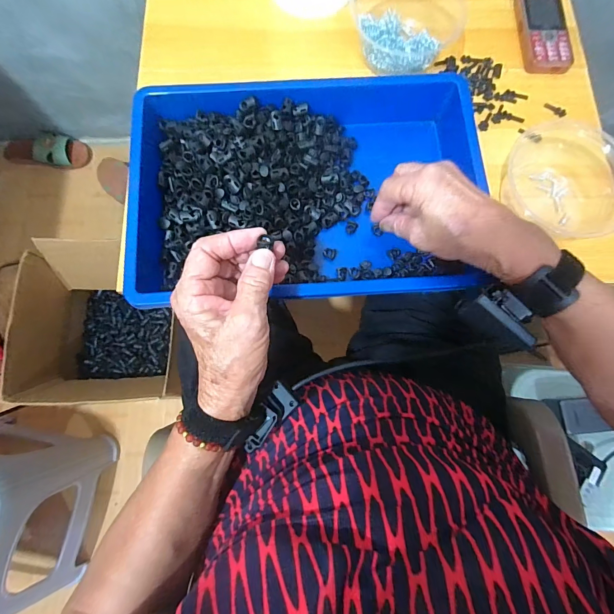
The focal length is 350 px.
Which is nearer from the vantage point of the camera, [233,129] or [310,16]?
[233,129]

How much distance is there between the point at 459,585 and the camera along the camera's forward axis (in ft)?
0.69

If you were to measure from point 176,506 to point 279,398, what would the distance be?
12.0 centimetres

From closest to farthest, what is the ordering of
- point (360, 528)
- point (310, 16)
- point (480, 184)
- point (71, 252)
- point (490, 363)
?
1. point (360, 528)
2. point (480, 184)
3. point (490, 363)
4. point (310, 16)
5. point (71, 252)

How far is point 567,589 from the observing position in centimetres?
20.7

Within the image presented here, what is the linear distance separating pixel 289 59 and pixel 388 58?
153mm

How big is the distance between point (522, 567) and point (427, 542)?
55mm

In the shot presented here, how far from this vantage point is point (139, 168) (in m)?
0.37

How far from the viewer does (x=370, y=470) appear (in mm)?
269

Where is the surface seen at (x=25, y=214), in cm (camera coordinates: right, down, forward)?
(-83.3, -27.5, 105.0)

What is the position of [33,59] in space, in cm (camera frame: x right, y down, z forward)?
(-59.9, -54.3, 77.6)

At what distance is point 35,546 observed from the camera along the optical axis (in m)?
0.79

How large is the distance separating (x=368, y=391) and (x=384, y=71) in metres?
0.40

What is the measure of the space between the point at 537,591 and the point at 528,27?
0.62 meters

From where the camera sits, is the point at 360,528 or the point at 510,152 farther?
the point at 510,152

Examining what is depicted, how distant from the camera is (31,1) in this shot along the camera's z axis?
0.66m

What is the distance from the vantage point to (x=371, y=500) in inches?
10.05

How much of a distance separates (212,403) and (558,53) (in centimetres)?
60.1

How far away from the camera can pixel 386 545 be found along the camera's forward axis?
0.24 m

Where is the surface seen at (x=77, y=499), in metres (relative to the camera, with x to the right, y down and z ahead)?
(-0.461, 0.387, 0.713)

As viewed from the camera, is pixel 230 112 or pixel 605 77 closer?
pixel 230 112

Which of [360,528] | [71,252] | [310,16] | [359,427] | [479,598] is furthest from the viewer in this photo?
[71,252]

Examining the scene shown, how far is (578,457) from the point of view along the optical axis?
1.784 ft
